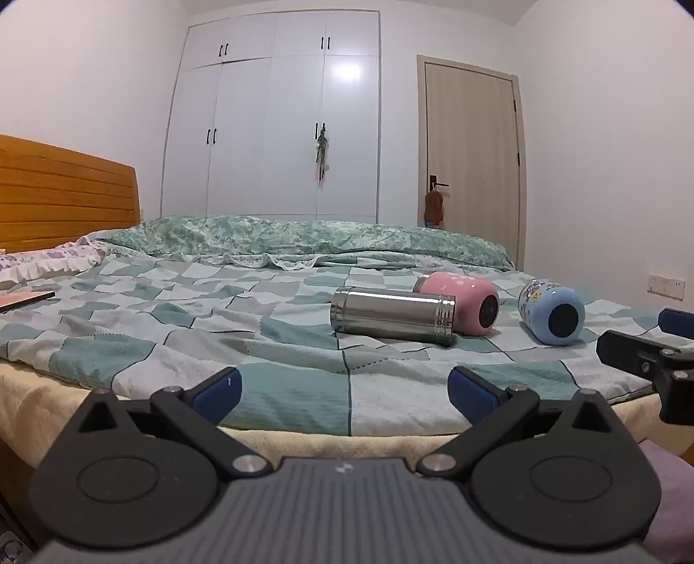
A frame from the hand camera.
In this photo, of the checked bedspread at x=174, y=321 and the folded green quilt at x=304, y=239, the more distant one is the folded green quilt.
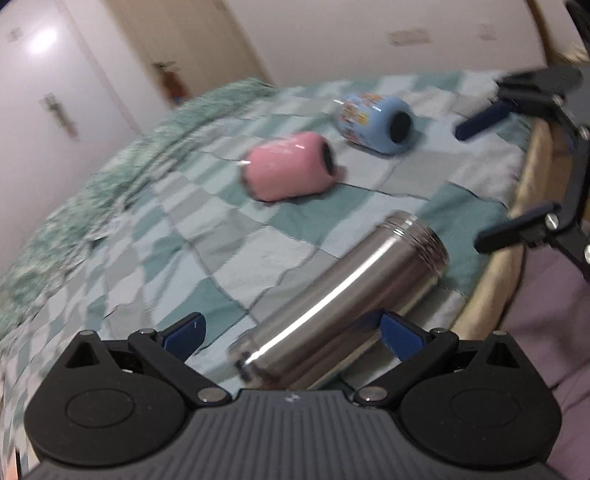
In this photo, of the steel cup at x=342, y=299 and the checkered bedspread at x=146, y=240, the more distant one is the checkered bedspread.
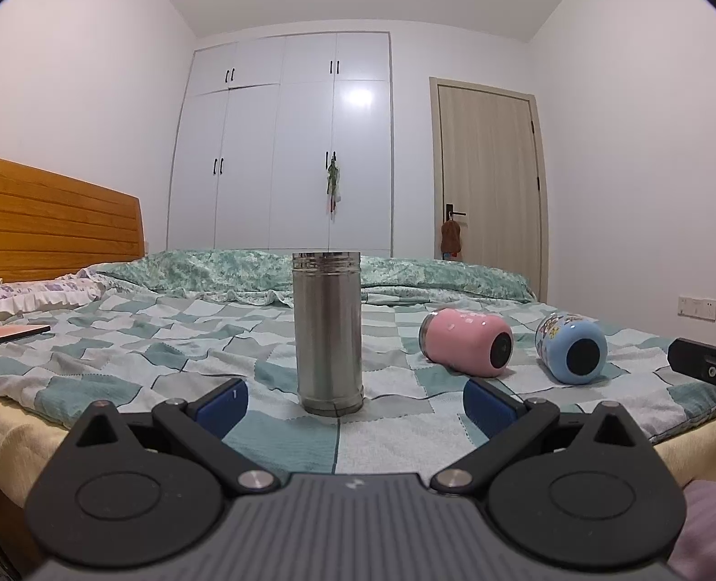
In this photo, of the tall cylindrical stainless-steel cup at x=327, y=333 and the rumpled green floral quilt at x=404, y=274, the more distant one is the rumpled green floral quilt.
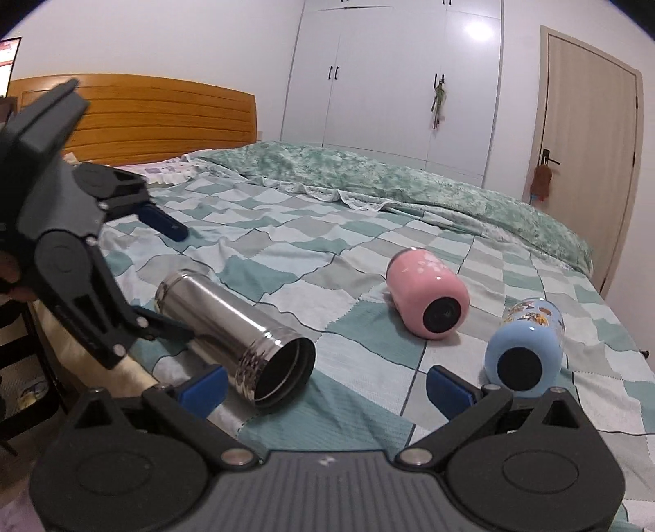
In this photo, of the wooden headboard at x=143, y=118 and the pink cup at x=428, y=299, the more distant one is the wooden headboard.
